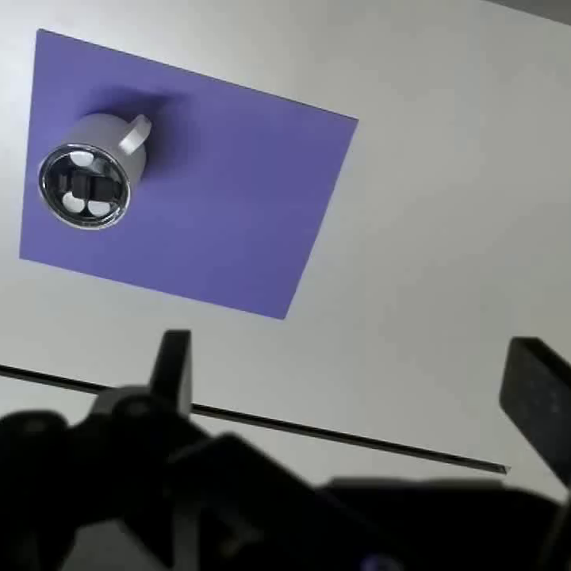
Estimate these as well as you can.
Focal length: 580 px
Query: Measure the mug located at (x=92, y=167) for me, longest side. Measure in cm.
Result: 11.8 cm.
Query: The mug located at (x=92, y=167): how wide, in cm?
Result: 7.8 cm.
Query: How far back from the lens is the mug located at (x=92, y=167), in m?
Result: 0.535 m.
